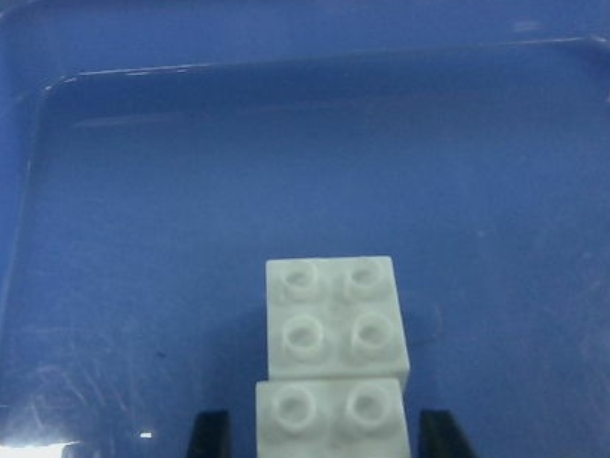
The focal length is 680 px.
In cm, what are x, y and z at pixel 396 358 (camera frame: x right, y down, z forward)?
(2.1, 2.9, 15.6)

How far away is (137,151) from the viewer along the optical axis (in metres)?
0.225

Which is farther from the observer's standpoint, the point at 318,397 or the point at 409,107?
the point at 409,107

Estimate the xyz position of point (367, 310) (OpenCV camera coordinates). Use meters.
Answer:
(0.015, 0.019, 0.164)

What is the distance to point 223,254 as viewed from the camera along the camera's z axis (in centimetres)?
19.9

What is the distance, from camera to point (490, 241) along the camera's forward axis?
0.204 metres

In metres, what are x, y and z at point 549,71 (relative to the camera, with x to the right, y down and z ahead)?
(0.091, -0.059, 0.254)

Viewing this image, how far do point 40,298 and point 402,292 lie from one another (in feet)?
0.332

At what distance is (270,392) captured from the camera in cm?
15.0

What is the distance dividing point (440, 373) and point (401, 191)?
6.3 cm

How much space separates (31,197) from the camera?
0.692 ft

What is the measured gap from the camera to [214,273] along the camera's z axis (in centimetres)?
19.4

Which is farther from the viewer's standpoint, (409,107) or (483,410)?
(409,107)

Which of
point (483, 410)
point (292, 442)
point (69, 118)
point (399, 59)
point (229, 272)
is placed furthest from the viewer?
point (399, 59)

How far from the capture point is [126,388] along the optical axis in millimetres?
172

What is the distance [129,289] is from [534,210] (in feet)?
0.407

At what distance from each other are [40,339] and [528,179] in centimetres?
15.5

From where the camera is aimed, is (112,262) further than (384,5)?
No

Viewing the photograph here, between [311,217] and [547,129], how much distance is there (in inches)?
3.57

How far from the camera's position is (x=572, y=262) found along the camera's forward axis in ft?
0.655

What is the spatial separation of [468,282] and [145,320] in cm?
9.1

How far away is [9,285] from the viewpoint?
19.0cm

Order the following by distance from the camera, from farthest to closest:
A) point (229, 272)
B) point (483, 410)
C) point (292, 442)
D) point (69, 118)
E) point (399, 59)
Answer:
point (399, 59), point (69, 118), point (229, 272), point (483, 410), point (292, 442)
